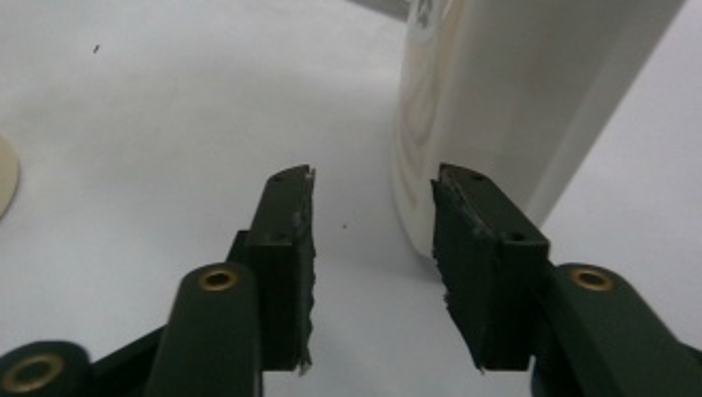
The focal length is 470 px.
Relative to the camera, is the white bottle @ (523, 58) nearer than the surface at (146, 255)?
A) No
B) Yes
B) Yes
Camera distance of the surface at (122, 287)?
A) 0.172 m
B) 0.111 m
A) 0.172 m
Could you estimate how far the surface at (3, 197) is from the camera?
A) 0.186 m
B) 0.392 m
A) 0.186 m
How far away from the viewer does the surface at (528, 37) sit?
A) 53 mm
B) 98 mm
B) 98 mm
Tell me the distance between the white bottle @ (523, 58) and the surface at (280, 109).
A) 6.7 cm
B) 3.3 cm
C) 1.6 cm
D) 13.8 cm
D) 13.8 cm
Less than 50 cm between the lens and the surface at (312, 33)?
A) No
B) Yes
B) Yes
